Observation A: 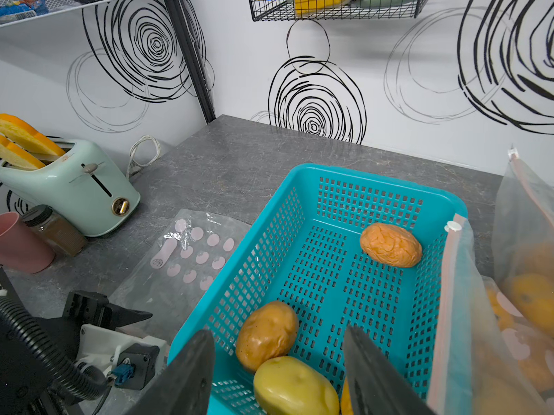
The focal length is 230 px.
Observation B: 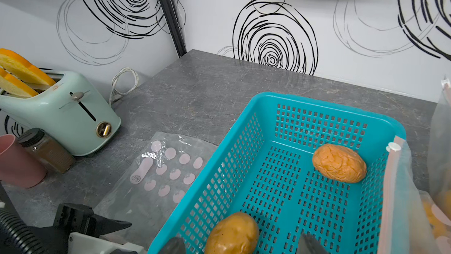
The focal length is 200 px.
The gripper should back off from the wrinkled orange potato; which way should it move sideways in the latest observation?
left
